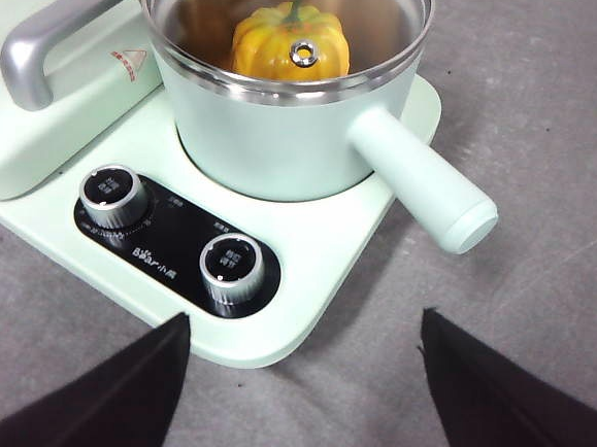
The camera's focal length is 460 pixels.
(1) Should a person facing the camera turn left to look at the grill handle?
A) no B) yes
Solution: A) no
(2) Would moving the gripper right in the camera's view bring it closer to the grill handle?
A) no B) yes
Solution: A) no
